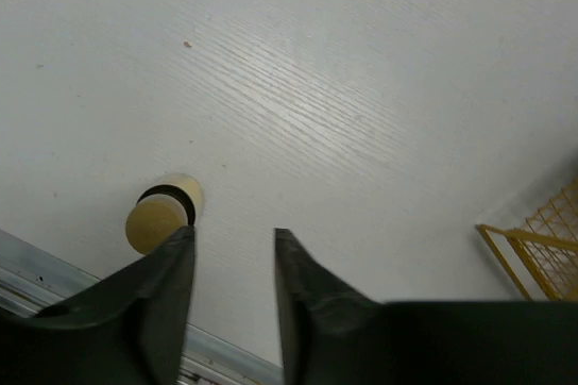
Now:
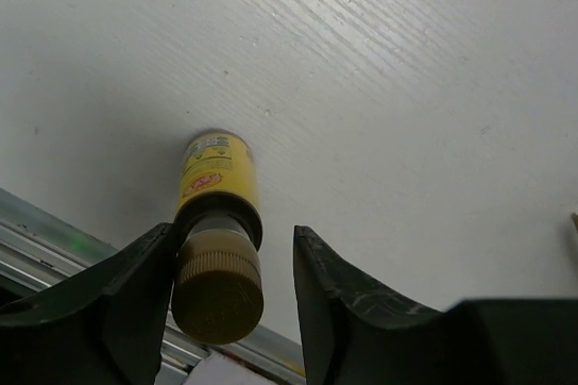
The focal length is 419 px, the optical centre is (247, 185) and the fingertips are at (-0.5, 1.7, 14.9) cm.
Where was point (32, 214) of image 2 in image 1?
[48, 266]
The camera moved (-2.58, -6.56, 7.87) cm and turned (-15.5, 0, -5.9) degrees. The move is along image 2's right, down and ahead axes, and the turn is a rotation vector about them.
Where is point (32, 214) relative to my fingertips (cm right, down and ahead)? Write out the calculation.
In image 1: (48, 266)
Lens distortion: small
Without the rotation = (48, 266) rotated by (15.5, 0, 5.9) degrees = (48, 131)
Shift in y = 131 - 214 = -83 px
Pixels from centre = 131 - 185 = -54 px
Depth = (focal length * move down - pixels from centre * move ahead) / shift = (419 * (-6.56) - (-54) * 7.87) / (-83) = (-2748.64 - (-424.98)) / (-83) = -2323.66 / (-83) = 28.0 cm
Right of the camera: about -14.6 cm
Down from the camera: about 1.9 cm
Offset = (right, down, depth) - fingertips = (-14.6, 1.9, 28.0) - (-0.5, 1.7, 14.9) = (-14.1, 0.2, 13.1) cm
Between the fingers? no
